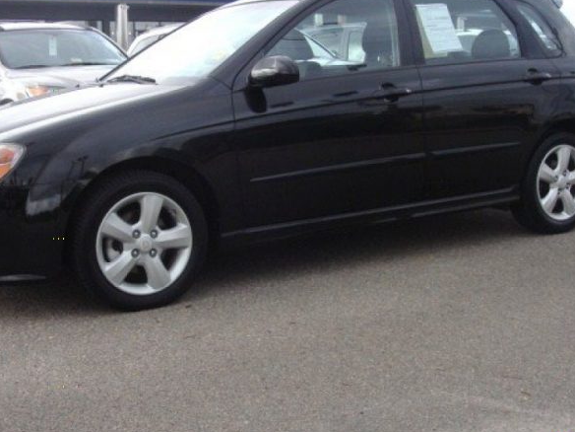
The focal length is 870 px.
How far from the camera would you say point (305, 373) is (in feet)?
12.0

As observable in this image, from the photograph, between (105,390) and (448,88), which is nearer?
(105,390)

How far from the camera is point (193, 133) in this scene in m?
4.51

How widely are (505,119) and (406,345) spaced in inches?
87.9

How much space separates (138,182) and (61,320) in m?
0.79

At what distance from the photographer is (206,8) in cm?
3904

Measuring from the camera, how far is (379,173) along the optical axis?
5.15 meters

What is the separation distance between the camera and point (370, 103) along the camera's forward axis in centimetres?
510

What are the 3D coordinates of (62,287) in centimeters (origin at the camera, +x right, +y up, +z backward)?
(-127, -40, -488)

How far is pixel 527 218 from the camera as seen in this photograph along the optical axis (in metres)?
5.95

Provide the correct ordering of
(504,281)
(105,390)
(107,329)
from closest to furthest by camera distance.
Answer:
(105,390) → (107,329) → (504,281)

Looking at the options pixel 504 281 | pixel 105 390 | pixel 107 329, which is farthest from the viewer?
pixel 504 281

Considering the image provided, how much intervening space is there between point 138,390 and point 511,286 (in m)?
2.33

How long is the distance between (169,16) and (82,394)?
128 ft

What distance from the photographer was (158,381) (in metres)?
3.56

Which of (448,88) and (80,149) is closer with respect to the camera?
(80,149)

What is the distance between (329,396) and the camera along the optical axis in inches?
135

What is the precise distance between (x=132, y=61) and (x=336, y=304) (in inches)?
90.1

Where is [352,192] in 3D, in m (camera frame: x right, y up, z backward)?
(0.38, 0.14, -5.07)

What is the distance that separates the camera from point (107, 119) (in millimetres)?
4346

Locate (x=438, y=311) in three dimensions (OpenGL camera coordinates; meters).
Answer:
(0.76, -0.48, -4.45)

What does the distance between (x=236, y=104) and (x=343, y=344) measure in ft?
4.84

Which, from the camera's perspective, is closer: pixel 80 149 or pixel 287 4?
pixel 80 149
